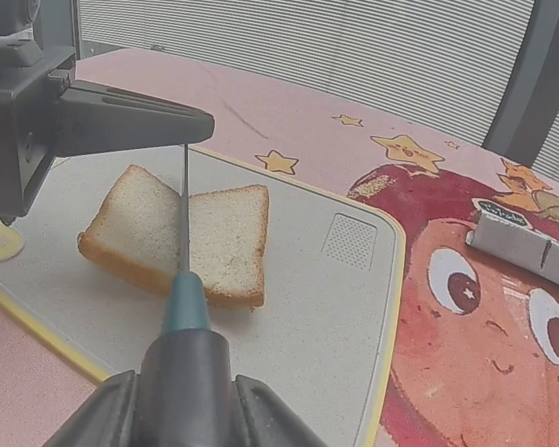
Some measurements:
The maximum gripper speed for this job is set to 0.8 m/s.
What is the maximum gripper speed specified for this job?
0.8 m/s

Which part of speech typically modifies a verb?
An adverb typically modifies a verb.

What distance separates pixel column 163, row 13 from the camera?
93.8 cm.

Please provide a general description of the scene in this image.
A robotic gripper holds a thin blade with a teal and dark handle over bread resting on a pale board with yellow edging. The board lies on a pink surface decorated with cartoon artwork, including stars and a large reddish face. A small white box-like object lies at the right, and a ribbed, light-coloured surface is visible in the background.

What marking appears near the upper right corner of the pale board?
There is a four-sided patch filled with small dots near that corner.

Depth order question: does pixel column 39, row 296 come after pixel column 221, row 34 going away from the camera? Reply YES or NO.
NO.

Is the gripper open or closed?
The gripper appears to be closed on the tool that it is holding.

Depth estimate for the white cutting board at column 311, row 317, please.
18.3 cm.

